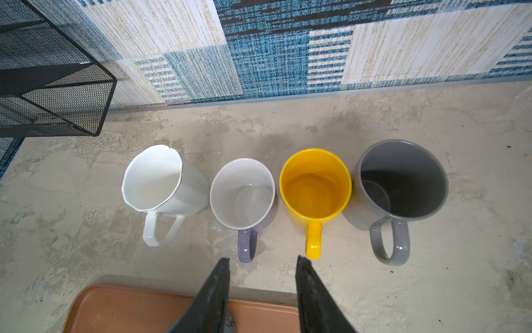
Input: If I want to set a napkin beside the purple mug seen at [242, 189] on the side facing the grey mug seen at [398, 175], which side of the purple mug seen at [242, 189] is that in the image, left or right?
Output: right
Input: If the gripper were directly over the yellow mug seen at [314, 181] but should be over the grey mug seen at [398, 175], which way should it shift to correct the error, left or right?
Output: right
